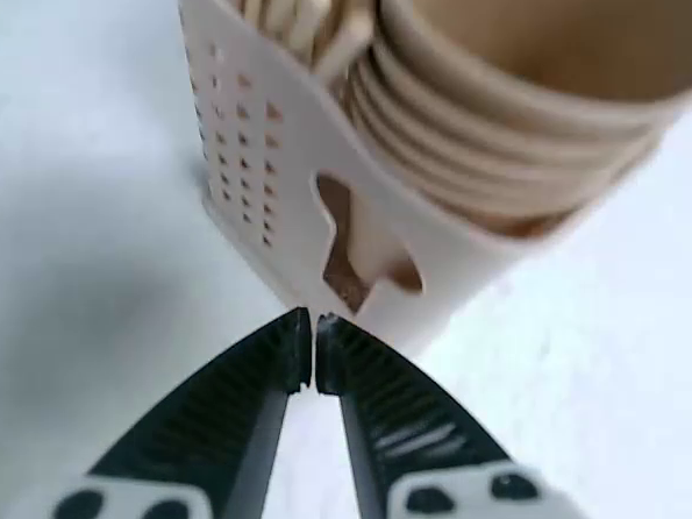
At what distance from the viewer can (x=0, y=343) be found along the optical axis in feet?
0.789

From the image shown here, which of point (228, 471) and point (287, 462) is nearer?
point (228, 471)

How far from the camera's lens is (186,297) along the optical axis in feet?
0.871

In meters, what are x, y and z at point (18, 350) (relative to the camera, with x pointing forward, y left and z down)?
(0.240, 0.149, 0.042)

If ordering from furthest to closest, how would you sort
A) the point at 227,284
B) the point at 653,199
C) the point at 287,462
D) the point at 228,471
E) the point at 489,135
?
the point at 653,199 > the point at 227,284 > the point at 287,462 > the point at 489,135 > the point at 228,471

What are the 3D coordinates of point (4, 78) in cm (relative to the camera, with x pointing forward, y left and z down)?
(31.0, 20.1, -10.6)

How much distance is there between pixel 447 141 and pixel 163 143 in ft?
0.779

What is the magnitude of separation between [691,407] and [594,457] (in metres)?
0.068

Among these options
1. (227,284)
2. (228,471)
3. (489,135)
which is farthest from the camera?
(227,284)

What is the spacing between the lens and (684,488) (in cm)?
26.2

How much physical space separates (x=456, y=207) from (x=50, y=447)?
20.3cm

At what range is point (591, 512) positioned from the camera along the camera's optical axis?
0.818 feet

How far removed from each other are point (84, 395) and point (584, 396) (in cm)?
24.6

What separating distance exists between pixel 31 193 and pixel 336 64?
224mm

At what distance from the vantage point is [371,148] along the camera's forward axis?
0.133 metres

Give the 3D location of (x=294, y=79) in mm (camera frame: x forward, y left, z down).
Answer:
(136, 13, -46)

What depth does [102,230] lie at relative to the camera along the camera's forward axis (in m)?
0.275

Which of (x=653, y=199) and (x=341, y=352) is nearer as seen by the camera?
(x=341, y=352)

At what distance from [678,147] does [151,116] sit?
1.163 feet

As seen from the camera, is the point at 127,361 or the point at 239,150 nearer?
the point at 239,150

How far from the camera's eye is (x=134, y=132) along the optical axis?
307 mm

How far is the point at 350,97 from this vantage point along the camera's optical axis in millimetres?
131

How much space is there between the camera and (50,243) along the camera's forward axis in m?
0.267
